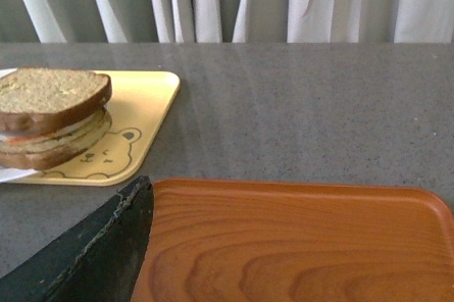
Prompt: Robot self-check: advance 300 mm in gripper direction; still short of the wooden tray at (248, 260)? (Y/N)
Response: N.

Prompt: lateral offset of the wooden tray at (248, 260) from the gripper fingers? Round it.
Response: Left: 4 cm.

